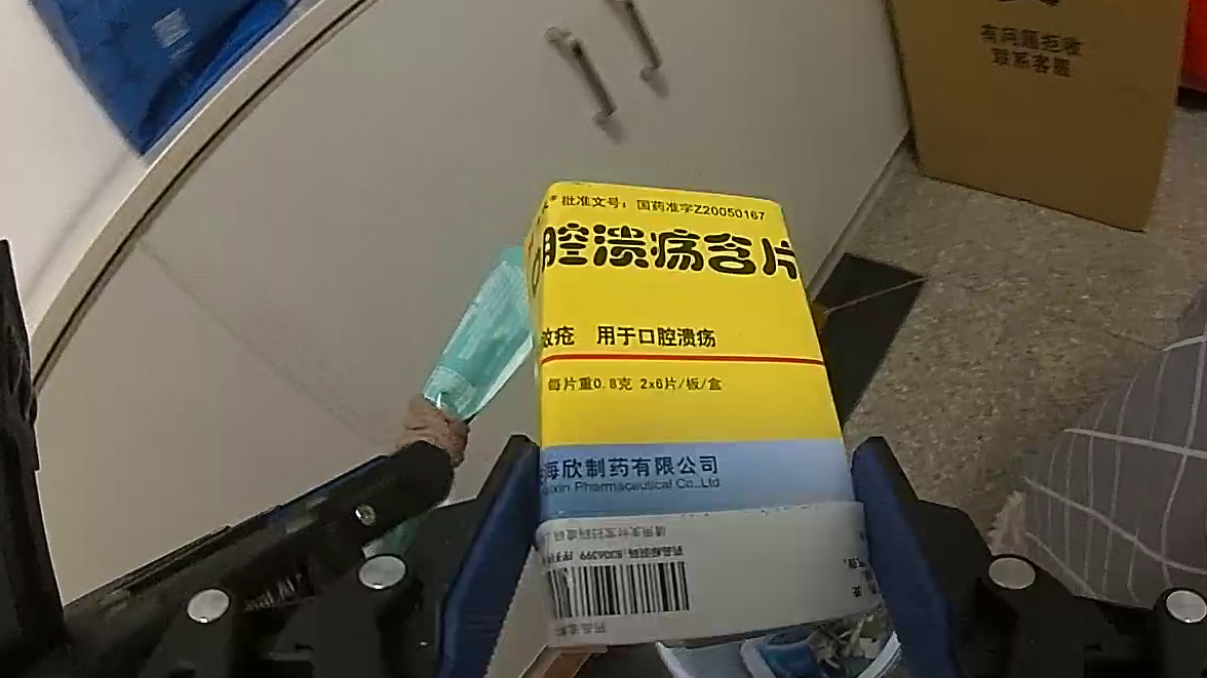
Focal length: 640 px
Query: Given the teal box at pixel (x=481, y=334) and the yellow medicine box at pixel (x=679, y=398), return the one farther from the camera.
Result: The teal box
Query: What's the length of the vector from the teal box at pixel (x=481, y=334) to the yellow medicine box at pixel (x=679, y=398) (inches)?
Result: 4.5 inches
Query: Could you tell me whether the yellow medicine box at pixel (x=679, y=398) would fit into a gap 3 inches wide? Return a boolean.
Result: True
